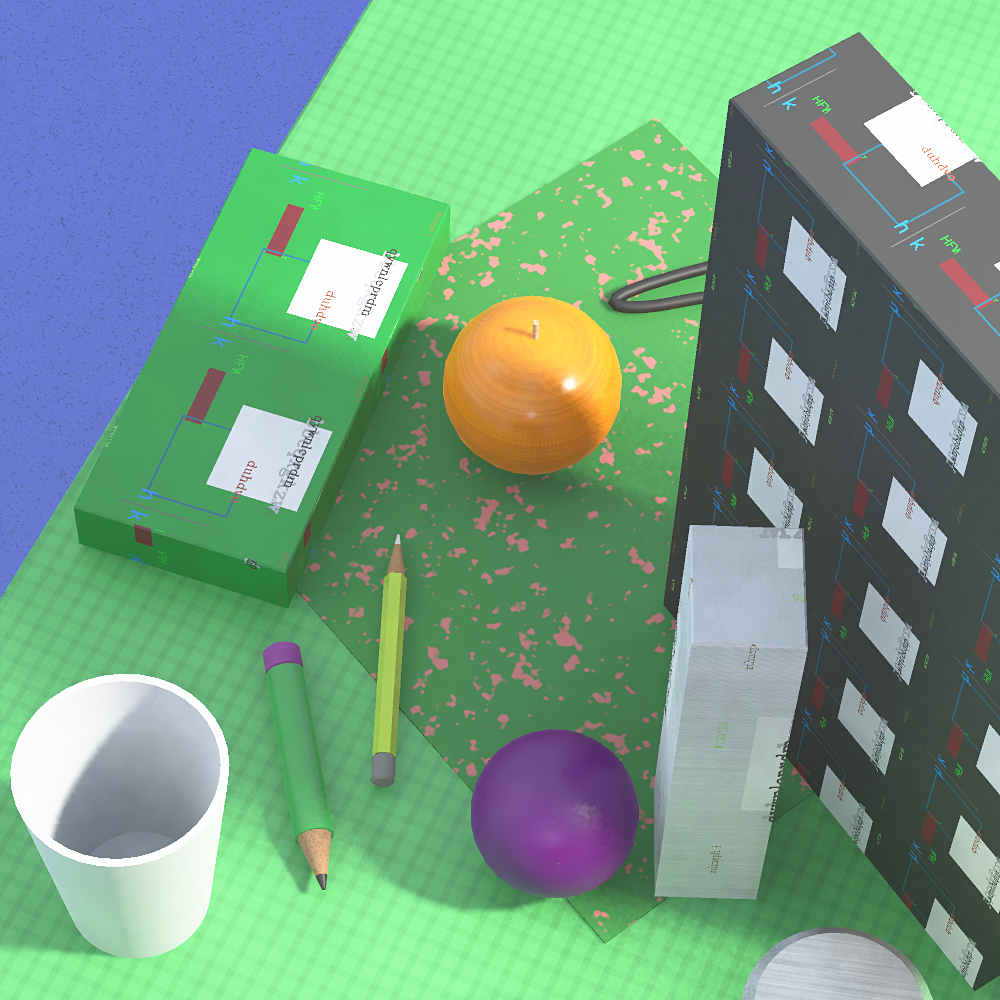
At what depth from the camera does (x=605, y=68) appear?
1.480 metres

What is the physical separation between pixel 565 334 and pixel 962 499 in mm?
300

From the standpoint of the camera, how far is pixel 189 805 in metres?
1.233

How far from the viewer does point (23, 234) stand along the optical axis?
2605 mm

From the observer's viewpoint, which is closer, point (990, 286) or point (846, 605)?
point (990, 286)

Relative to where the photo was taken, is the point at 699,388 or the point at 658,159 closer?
the point at 699,388

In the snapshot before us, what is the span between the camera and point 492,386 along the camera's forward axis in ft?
4.297

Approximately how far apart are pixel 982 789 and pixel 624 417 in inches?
11.53

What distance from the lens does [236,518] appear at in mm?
1309

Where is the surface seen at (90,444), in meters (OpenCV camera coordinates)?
(-0.313, -0.042, 2.498)

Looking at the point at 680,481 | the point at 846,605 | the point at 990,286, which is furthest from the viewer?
the point at 680,481

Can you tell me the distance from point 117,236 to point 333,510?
129.9 centimetres

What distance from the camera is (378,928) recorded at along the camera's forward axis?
124.6 cm

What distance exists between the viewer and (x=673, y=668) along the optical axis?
118.3 centimetres

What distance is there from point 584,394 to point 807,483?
0.604 feet

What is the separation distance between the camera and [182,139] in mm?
2661

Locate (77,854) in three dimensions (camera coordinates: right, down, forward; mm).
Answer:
(-148, 124, 1148)
